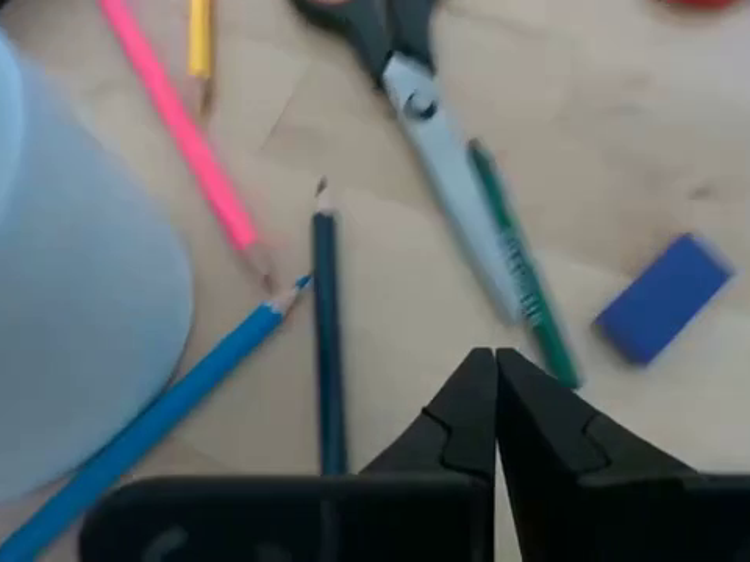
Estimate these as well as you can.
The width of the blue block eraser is 1.9 cm.
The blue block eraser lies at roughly 15.4 cm from the camera.
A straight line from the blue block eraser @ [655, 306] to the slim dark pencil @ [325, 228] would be 10.4 cm long.
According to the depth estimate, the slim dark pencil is 15.8 cm from the camera.
